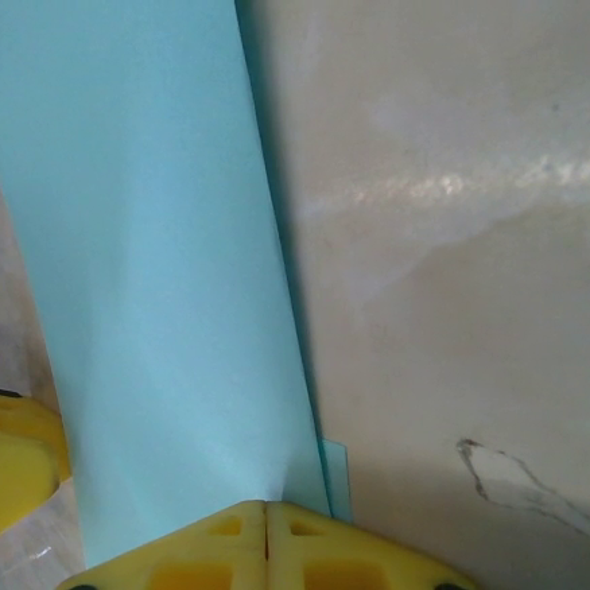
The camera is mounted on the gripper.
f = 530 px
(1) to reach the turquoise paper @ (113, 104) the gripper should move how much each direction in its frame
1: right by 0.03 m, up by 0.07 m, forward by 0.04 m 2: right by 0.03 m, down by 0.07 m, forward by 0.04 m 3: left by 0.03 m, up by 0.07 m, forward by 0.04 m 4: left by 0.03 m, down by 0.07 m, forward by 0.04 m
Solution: 3
